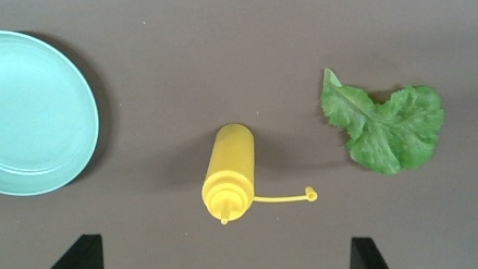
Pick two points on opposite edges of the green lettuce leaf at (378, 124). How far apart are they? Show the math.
True size: about 14.1 cm
Opposite edges: (326, 116), (438, 135)
Size in pixels = sqrt((438 - 326)^2 + (135 - 116)^2) = 114 px
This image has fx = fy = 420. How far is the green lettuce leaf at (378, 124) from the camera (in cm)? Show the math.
Depth = focal length * true size / size in pixels = 420 * 14.1 / 114 = 51.9 cm
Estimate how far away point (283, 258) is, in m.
0.565
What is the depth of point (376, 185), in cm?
53.8
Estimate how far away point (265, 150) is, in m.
0.522
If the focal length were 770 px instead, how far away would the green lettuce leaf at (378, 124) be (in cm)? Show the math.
Depth = focal length * true size / size in pixels = 770 * 14.1 / 114 = 95.2 cm
